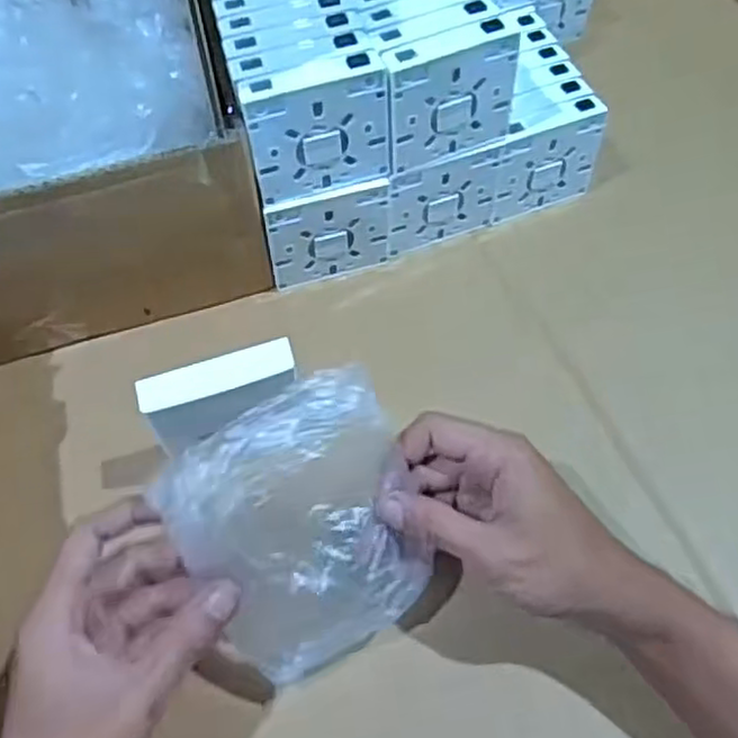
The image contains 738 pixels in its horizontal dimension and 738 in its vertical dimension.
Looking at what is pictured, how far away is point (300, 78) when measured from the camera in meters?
0.410

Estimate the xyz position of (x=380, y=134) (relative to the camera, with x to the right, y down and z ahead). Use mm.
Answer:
(7, -147, 453)

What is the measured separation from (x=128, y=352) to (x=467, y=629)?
279mm

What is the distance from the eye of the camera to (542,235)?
0.580m

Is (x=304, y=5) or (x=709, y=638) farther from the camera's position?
(x=304, y=5)

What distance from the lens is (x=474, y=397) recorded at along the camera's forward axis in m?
0.506

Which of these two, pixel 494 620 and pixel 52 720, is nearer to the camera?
pixel 52 720

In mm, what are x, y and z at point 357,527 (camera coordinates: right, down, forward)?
(-6, 77, 385)

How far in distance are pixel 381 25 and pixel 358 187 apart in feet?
0.342

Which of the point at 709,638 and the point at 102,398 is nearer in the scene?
the point at 709,638

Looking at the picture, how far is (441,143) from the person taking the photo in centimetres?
47.9

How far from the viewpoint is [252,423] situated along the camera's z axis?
0.363m

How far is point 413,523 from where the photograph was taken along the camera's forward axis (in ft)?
1.252

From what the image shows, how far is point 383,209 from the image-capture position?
50.9 cm

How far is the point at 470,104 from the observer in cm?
46.0

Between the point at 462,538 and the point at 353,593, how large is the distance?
61 mm

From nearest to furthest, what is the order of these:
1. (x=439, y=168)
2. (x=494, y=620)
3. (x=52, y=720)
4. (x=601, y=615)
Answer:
(x=52, y=720), (x=601, y=615), (x=494, y=620), (x=439, y=168)

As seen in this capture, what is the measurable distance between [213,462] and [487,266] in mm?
283

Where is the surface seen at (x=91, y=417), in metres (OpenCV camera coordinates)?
(-0.182, 0.030, 0.498)

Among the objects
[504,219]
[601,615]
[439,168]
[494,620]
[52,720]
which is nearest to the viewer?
[52,720]

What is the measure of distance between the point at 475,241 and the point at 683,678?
324mm

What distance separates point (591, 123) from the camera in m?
0.525

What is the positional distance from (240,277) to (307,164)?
0.106 m
